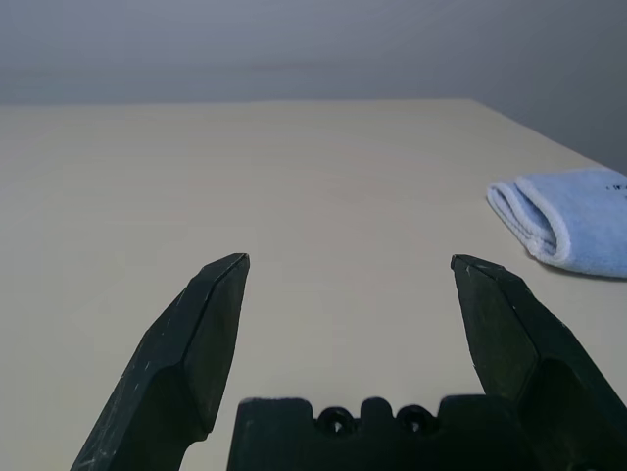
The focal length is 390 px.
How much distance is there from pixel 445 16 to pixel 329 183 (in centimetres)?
50.8

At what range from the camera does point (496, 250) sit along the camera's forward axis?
339 mm

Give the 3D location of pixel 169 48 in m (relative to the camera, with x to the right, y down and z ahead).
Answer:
(-0.261, -0.357, 0.718)

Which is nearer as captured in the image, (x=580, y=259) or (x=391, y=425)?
(x=391, y=425)

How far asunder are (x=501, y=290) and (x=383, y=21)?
769mm

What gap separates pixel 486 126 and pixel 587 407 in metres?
0.717

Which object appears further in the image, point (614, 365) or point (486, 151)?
point (486, 151)

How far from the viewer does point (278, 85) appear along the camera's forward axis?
771 millimetres

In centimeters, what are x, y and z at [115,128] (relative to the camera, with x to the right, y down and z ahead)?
(-34.8, -19.6, 68.5)

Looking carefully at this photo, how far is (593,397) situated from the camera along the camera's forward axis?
67mm

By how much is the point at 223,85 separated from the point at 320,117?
208 millimetres

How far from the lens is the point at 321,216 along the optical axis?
1.292ft

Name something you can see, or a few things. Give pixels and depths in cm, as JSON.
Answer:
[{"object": "pale blue towel", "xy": [574, 216], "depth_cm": 32.6}]

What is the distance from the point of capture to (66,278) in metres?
0.301

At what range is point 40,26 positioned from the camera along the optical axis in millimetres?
687

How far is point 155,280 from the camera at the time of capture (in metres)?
0.298

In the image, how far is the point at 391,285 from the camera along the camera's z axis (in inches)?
11.58

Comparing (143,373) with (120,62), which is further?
(120,62)
